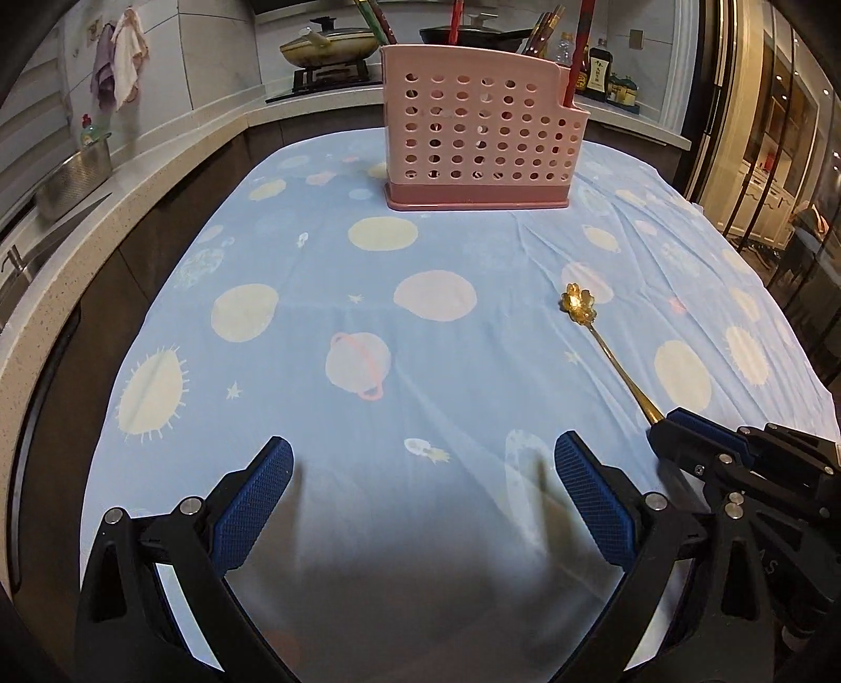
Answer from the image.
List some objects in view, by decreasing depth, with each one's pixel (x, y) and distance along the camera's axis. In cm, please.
1. gas stove: [310, 81]; 68.3 cm
2. pink plastic basket: [467, 128]; 21.2 cm

